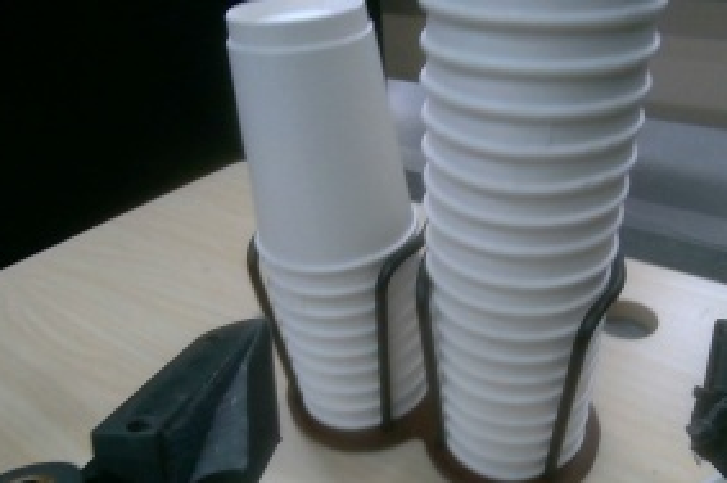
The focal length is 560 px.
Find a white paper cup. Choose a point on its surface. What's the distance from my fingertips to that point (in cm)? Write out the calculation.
Where the fingertips would meet: pixel (479, 351), depth ≈ 11.2 cm
White paper cup: pixel (314, 111), depth ≈ 23.5 cm
Forward = object depth − fingertip depth = 23.5 − 11.2 = 12.3 cm
Right of the fingertips ≈ -5.9 cm
Down from the fingertips ≈ -9.2 cm
Distance = √(forward² + right² + down²) = √(12.3² + (-5.9)² + (-9.2)²) = 16.5 cm
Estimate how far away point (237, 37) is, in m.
0.227
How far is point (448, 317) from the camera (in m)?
0.258
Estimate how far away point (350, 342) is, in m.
0.300
